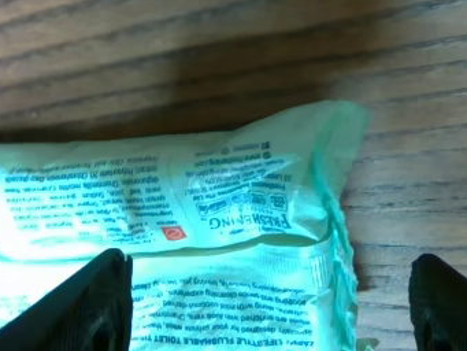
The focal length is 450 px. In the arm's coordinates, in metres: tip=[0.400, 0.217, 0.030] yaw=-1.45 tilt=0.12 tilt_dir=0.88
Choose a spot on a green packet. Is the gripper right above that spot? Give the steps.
Green packet: pixel (211, 203)
Spot straight below the gripper: (284, 253)
Offset right in the image ~ -0.017 m
Offset up in the image ~ 0.011 m
Image right, in the arm's axes = (cos(yaw), sin(yaw)) = (cos(-1.45), sin(-1.45)) = (0.121, -0.993)
Image up, in the arm's axes = (-sin(yaw), cos(yaw)) = (0.993, 0.121)
Move = offset right * image right + offset up * image up = -0.017 * (0.121, -0.993) + 0.011 * (0.993, 0.121) = (0.009, 0.018) m
New position = tip + move = (0.400, 0.217) + (0.009, 0.018) = (0.409, 0.235) m
Distance to move = sqrt(0.009**2 + 0.018**2) = 0.02012 m
Lined up (within 0.02 m)? 0.02012 >= 0.02, so no
